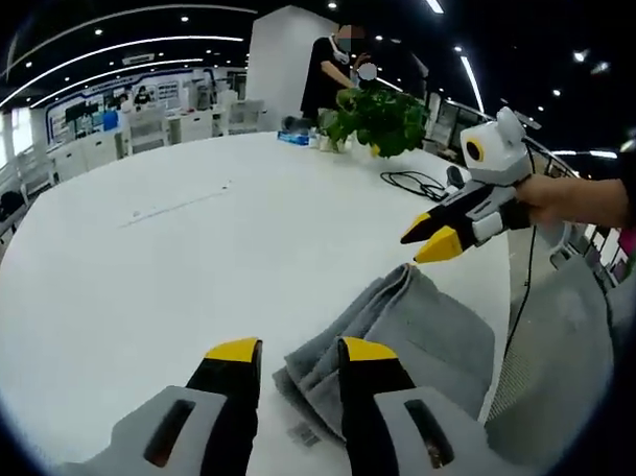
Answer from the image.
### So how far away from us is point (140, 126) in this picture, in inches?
64.4 in.

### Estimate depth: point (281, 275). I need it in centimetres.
About 27.2 cm from the camera.

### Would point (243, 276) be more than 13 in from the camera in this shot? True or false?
false

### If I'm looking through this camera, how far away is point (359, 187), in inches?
Roughly 22.2 in from the viewpoint.

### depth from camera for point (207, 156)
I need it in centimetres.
Maybe 63.5 cm.

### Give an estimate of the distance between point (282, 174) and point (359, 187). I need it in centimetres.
About 20.3 cm apart.

